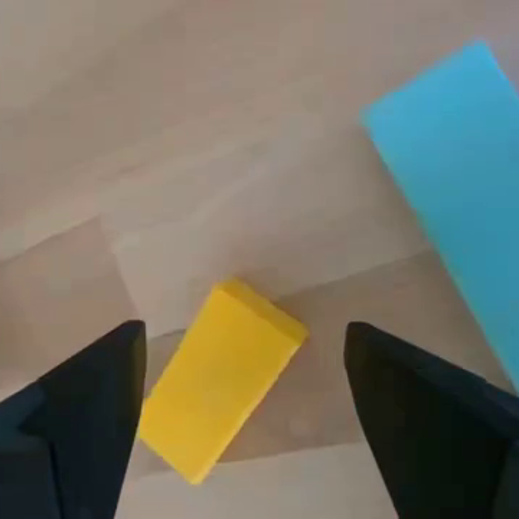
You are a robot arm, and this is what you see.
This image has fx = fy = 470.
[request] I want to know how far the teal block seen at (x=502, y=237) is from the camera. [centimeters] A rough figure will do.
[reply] 11
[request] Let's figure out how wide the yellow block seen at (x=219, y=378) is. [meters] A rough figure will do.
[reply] 0.03
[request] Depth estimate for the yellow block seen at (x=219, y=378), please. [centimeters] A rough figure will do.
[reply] 13
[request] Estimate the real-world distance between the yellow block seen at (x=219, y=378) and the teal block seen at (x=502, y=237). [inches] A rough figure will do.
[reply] 3
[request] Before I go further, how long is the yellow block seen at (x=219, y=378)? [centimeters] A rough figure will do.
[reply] 6
